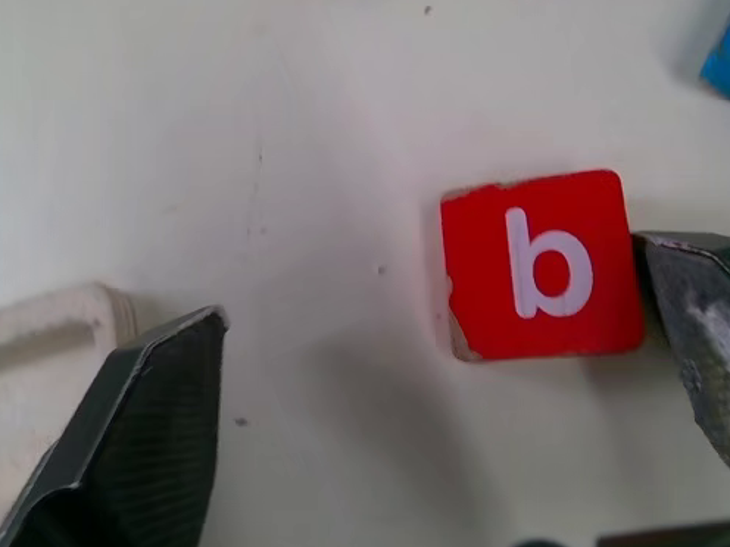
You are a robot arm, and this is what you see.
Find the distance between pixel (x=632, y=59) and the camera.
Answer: approx. 11.7 centimetres
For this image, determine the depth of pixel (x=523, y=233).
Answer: approx. 10.1 centimetres
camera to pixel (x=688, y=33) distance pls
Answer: approx. 11.6 centimetres
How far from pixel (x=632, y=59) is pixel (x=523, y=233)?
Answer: approx. 4.8 centimetres
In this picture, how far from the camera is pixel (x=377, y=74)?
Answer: approx. 12.5 centimetres
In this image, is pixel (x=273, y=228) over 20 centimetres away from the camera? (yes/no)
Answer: no
